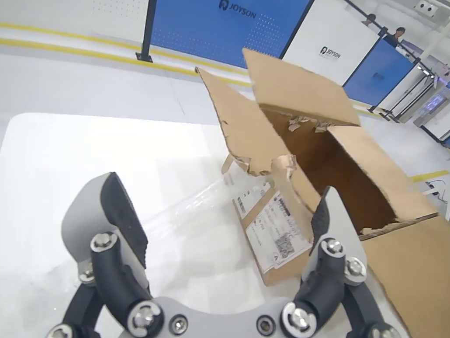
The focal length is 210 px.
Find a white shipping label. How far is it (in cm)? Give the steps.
Location: (274, 235)
Opposite edges: (259, 213), (288, 261)
Size in pixels = sqrt((288 - 259)^2 + (261 - 213)^2) = 56 px
Actual size ≈ 7.9 cm
Distance from the camera = focal length * actual size / size in pixels = 210 * 7.9 / 56 = 29.6 cm
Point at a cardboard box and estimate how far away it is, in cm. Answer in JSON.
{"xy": [301, 135], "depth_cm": 41.9}
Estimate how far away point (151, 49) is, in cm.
197.5
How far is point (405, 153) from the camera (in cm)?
317.4
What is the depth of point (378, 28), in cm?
244.4
